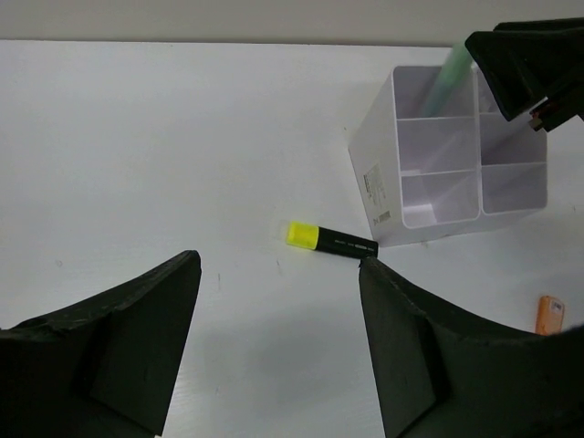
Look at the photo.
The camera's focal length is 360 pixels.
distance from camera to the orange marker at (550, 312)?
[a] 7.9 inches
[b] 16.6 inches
b

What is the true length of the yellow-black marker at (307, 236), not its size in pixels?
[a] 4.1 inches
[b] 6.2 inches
a

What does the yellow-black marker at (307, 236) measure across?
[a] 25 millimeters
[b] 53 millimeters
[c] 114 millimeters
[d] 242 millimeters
a

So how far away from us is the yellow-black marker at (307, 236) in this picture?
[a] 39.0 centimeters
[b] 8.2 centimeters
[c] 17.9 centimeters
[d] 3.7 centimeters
a

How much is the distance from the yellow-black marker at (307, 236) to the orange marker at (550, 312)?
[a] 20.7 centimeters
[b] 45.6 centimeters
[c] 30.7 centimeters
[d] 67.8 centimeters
c

